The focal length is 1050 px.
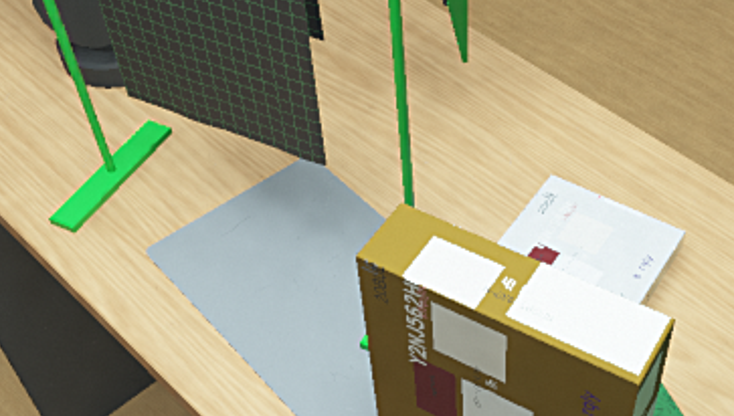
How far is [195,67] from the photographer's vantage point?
90.9cm

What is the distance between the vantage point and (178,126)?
1.18 meters

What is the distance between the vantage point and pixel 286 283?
3.340 feet

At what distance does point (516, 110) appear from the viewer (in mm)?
1162

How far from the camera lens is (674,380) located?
90.7cm

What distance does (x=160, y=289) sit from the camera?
3.373 feet

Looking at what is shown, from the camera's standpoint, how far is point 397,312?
69.7 cm

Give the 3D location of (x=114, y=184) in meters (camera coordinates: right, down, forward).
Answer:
(-0.254, -0.023, 1.113)

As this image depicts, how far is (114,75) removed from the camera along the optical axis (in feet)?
3.99

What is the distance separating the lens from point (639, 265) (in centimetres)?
96.3
